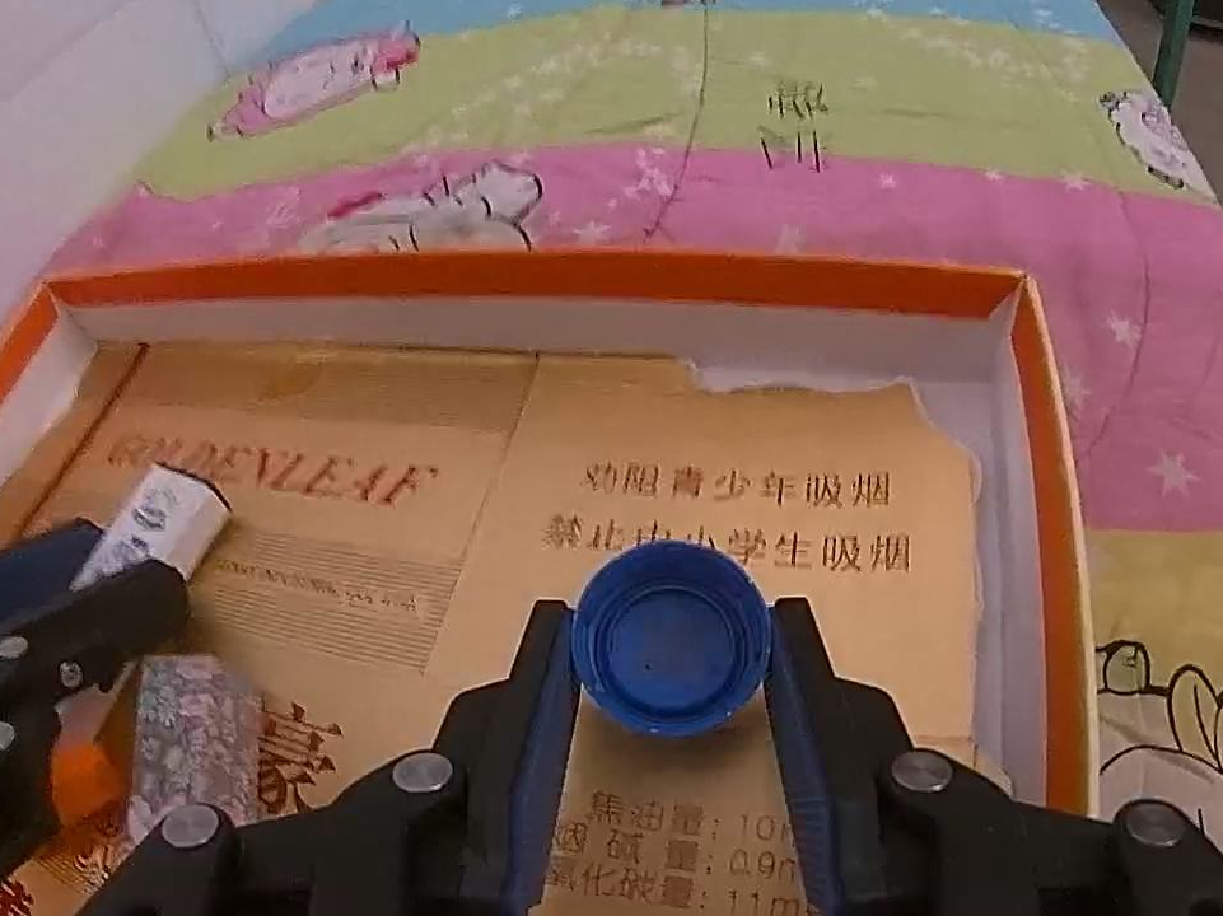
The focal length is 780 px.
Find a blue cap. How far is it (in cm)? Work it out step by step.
Position in the image: (672, 625)
Edge pixels: (671, 541), (671, 735)
Size in pixels = 735 − 541 = 194 px
Real size ≈ 3.0 cm
Distance from the camera = focal length × real size ÷ size in pixels = 780 × 3.0 ÷ 194 = 12.1 cm
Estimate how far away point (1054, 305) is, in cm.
18.8
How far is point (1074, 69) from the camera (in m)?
0.271
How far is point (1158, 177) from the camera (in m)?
0.221
